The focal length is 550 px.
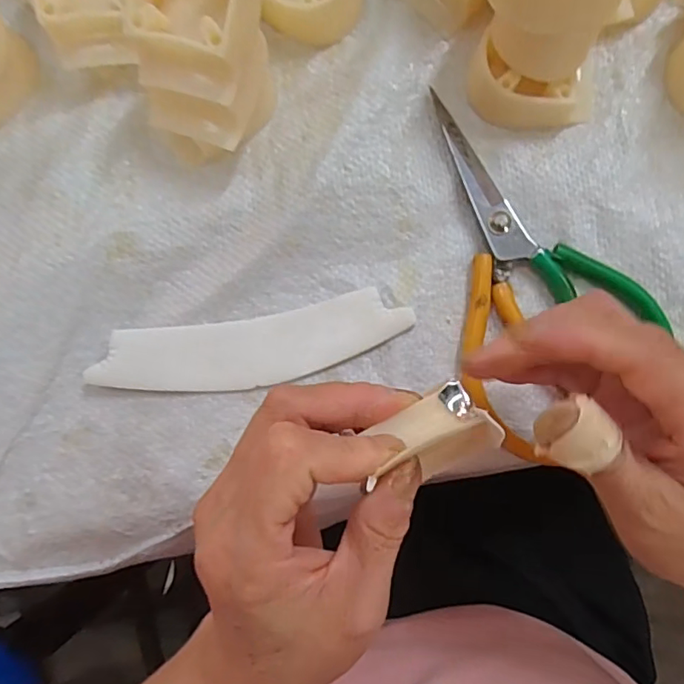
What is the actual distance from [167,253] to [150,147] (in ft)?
0.181

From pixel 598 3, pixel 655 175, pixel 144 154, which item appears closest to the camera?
pixel 598 3

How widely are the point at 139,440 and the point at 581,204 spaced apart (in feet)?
0.821

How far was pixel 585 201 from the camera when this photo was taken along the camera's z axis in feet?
0.888

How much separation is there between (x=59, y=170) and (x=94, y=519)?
174mm

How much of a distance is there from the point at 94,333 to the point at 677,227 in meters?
0.298

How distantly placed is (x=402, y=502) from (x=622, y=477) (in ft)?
0.233

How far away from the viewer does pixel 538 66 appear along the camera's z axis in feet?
0.844

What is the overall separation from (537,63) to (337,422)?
0.197 m

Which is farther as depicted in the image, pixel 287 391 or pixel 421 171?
pixel 421 171

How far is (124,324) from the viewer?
0.947 ft

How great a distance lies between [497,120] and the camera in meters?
0.274

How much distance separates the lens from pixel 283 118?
296 mm

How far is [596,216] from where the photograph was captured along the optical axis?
270 millimetres

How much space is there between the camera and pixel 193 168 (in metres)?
0.294

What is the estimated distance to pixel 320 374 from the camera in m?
0.274

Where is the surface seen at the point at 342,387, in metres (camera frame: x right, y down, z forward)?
(0.001, 0.015, 0.182)

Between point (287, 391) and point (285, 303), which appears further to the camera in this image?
point (285, 303)

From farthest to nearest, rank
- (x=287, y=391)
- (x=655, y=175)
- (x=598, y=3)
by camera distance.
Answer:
(x=655, y=175), (x=598, y=3), (x=287, y=391)

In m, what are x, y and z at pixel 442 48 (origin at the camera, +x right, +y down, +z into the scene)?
(0.053, -0.150, 0.290)

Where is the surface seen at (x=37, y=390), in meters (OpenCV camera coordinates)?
(-0.147, 0.025, 0.283)

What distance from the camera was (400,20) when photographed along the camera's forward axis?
29.3 centimetres

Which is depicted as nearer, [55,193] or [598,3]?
[598,3]
